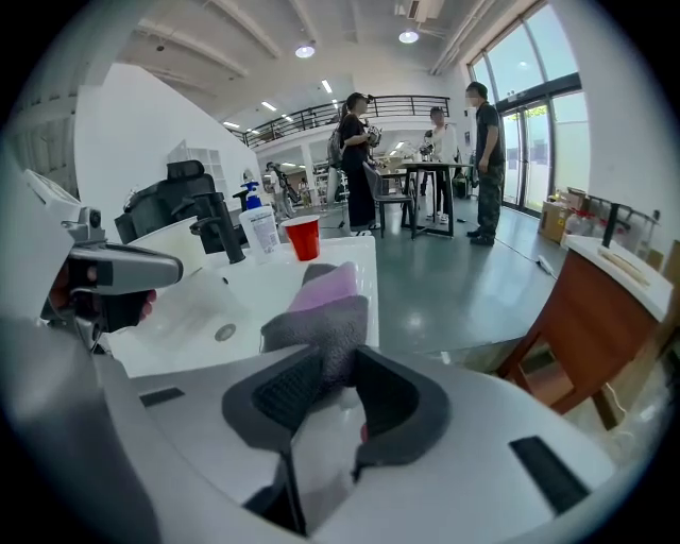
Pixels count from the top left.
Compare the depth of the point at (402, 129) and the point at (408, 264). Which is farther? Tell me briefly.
Probably the point at (402, 129).
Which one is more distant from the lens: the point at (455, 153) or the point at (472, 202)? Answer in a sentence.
The point at (472, 202) is further.
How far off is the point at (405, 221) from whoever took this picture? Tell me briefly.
1.9 m, roughly.
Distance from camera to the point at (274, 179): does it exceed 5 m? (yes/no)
no
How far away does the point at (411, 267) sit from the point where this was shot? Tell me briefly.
Close to 1.1 m.
